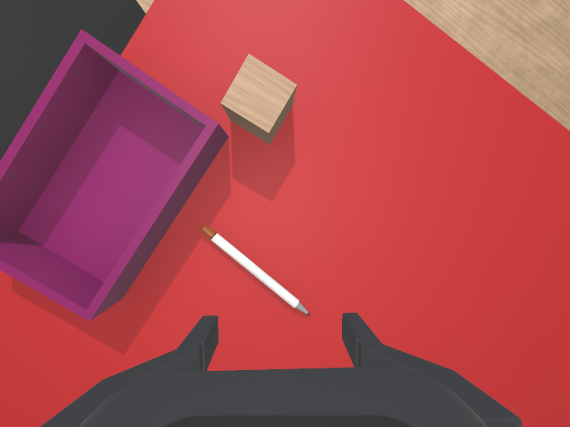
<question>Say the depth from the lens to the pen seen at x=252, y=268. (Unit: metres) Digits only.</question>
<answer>0.183</answer>
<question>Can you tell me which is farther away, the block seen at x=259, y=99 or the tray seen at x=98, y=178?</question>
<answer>tray</answer>
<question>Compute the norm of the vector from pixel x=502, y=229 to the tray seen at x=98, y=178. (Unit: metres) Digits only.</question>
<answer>0.322</answer>
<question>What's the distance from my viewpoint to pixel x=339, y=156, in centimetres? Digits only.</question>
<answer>18.7</answer>
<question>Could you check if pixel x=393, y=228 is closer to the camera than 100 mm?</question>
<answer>no</answer>
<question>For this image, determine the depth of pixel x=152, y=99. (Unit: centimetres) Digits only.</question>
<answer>17.4</answer>
